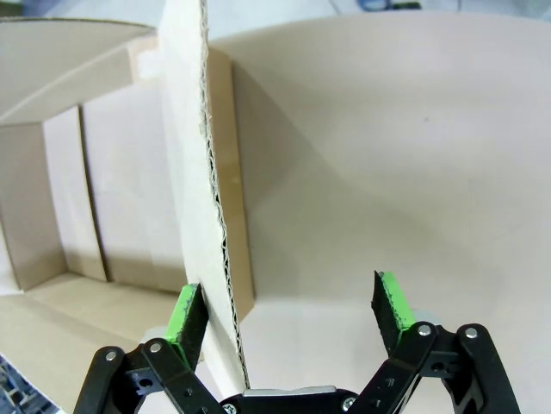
Q: The surface at 85,228 vs the surface at 163,147: is the first one nearer the camera? Write 1 for yes and 0 for no.
A: 0
Q: So how far away from us is the surface at 46,244 in this picture in m?
A: 0.396 m
Q: quick q: the surface at 37,134 under 0.56 m from the cam? Write 1 for yes and 0 for no.
A: 1
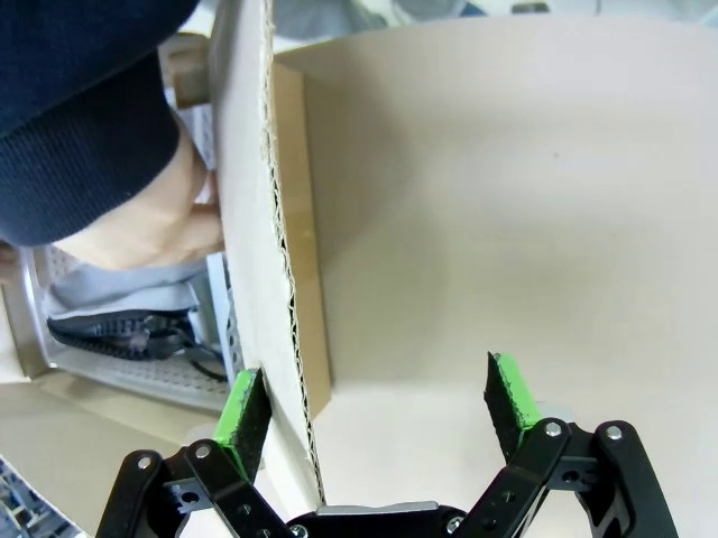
Q: The surface at 141,413 vs the surface at 263,322: is the first one nearer the camera? Write 1 for yes and 0 for no.
A: 0
Q: So how far away from us is the surface at 569,309 in this picture in m?
A: 0.241 m
Q: quick q: the surface at 149,470 under 0.2 m from the cam? Write 1 for yes and 0 for no.
A: 1
